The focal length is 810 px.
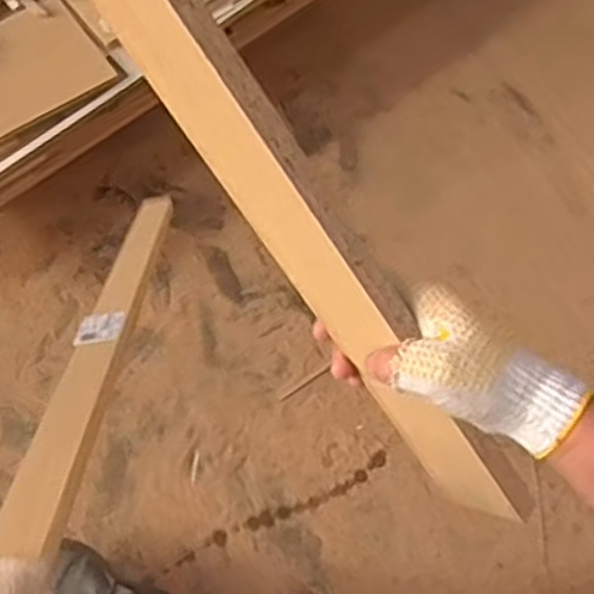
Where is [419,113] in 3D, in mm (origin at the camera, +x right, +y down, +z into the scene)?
(265, -407, 1813)

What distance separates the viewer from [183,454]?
150.7 centimetres

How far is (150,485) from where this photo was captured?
148.2cm

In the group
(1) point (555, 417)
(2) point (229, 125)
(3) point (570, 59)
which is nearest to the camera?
(2) point (229, 125)

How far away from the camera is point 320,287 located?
1.710 ft

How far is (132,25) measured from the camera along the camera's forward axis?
442 millimetres

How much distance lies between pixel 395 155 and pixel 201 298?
0.529 m

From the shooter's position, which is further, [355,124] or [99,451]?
[355,124]

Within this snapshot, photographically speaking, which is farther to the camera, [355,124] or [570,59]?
[570,59]

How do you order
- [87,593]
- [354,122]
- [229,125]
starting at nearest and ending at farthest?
[229,125] < [87,593] < [354,122]

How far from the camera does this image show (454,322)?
50.6 centimetres

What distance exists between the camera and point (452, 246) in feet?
5.745

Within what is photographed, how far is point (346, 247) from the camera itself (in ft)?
1.581

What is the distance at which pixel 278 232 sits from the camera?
50.5 centimetres

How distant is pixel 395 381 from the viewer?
1.645 ft

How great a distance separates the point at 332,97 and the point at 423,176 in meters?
0.274

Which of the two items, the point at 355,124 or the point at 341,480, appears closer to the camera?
the point at 341,480

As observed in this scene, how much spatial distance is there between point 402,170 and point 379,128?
4.04 inches

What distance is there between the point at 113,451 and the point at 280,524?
336mm

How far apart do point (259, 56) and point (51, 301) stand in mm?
675

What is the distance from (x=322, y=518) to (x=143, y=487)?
0.330 m

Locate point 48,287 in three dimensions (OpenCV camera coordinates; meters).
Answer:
(-0.498, -0.020, 1.573)

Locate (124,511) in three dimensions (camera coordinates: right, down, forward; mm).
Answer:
(-315, 389, 1456)
